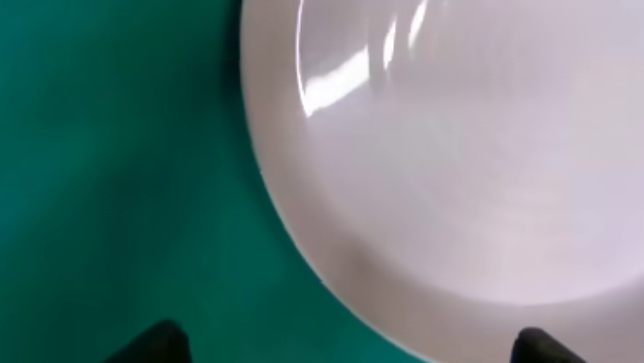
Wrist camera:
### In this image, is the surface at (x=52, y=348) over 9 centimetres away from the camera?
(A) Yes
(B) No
A

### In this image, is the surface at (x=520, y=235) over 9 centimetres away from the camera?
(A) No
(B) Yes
B

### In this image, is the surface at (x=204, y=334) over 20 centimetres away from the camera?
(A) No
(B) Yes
A

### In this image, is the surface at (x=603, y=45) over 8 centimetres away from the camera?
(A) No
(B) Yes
B

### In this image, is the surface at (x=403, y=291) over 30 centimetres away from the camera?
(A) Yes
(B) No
B

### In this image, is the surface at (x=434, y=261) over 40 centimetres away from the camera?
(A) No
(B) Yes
A

